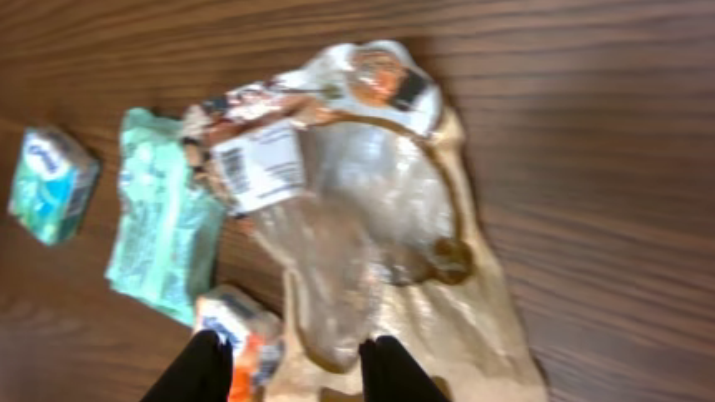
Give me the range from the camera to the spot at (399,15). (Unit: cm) Estimated at 25.7 centimeters.
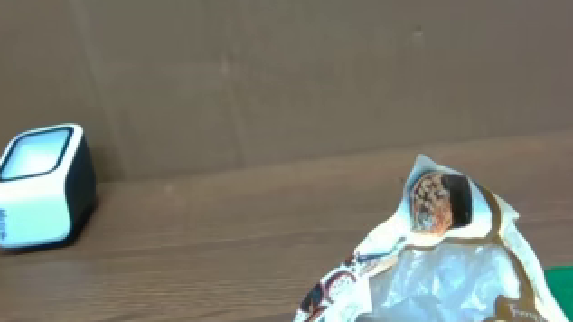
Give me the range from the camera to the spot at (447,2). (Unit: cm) Estimated at 56.1 centimeters.
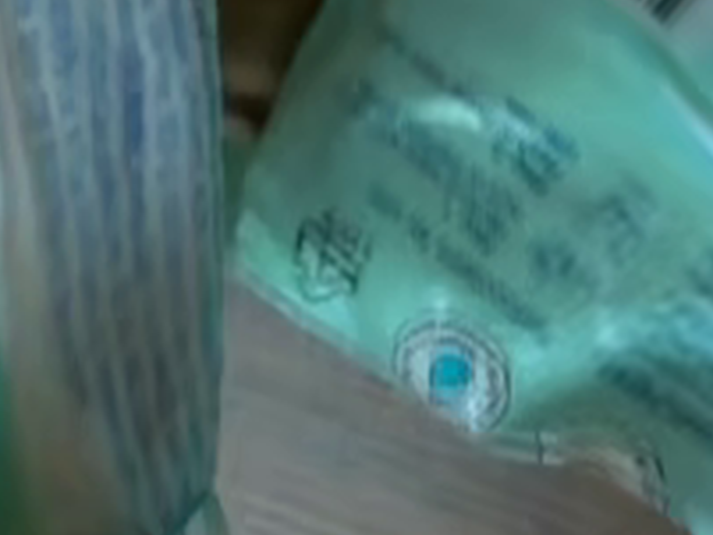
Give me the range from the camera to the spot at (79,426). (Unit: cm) Estimated at 7.5 centimeters.
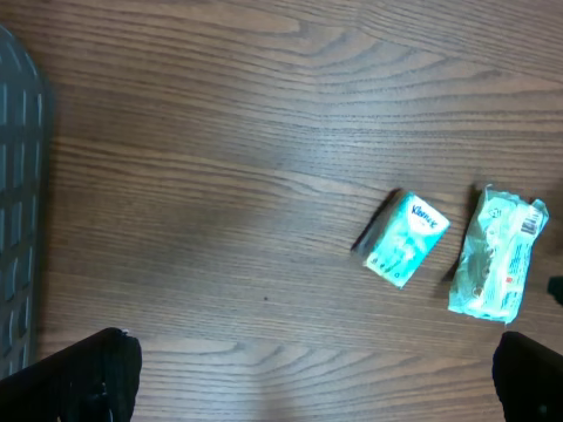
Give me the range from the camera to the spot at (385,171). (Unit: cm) Estimated at 33.5 centimeters.
